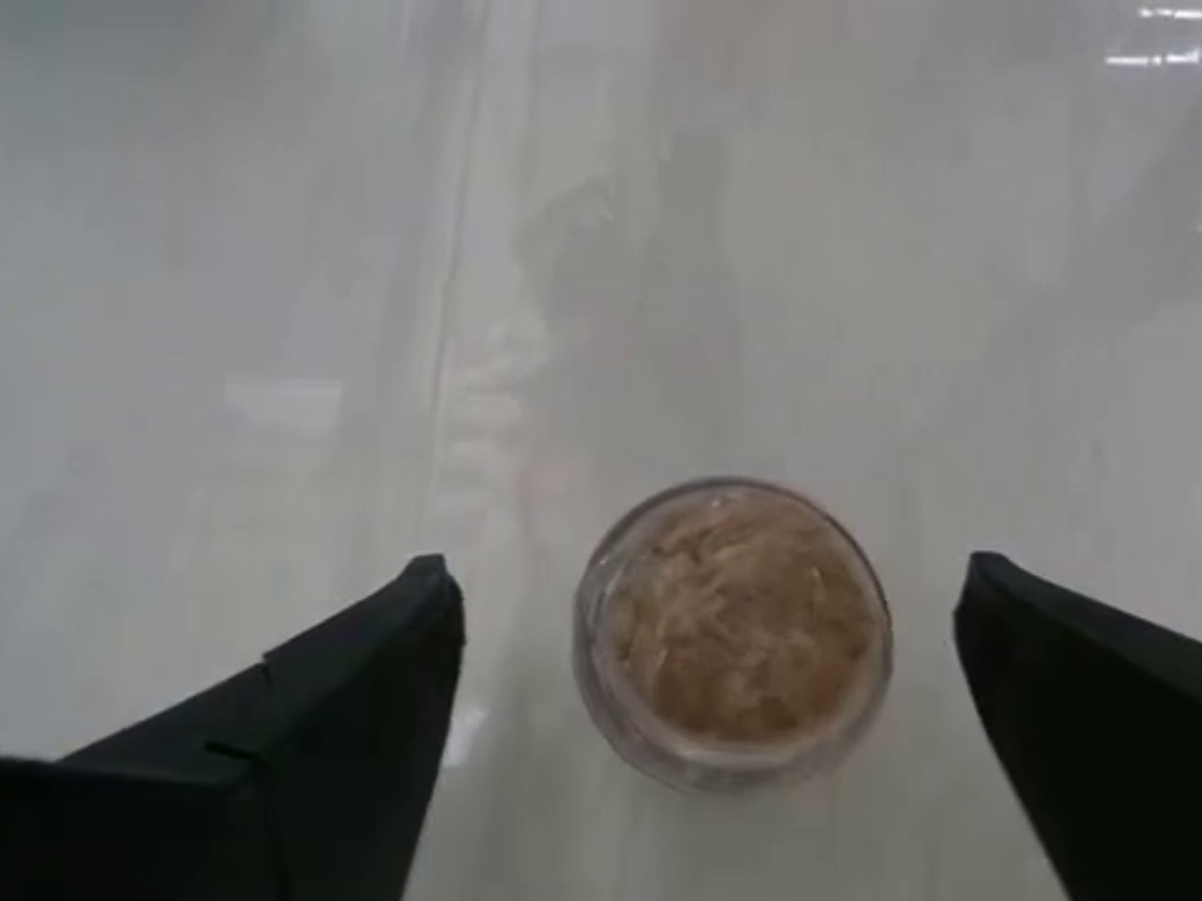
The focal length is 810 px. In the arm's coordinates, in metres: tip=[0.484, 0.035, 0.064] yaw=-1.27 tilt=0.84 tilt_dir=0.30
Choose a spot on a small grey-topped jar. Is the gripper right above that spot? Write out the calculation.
Small grey-topped jar: at (732, 624)
Going straight down, the gripper lands at: (708, 598)
Gap right in the image ≈ 0.001 m
Gap up in the image ≈ -0.009 m
Image right, in the arm's axes = (cos(yaw), sin(yaw)) = (cos(-1.27), sin(-1.27)) = (0.296, -0.955)
Image up, in the arm's axes = (-sin(yaw), cos(yaw)) = (0.955, 0.296)
Move = gap right * image right + gap up * image up = 0.001 * (0.296, -0.955) + (-0.009) * (0.955, 0.296) = (-0.008, -0.004) m
Goal = tip + move = (0.484, 0.035) + (-0.008, -0.004) = (0.476, 0.031) m
Length of the move = sqrt((-0.008)^2 + (-0.004)^2) = 0.009 m
Lined up (within 0.02 m)? 0.009 < 0.02, so yes
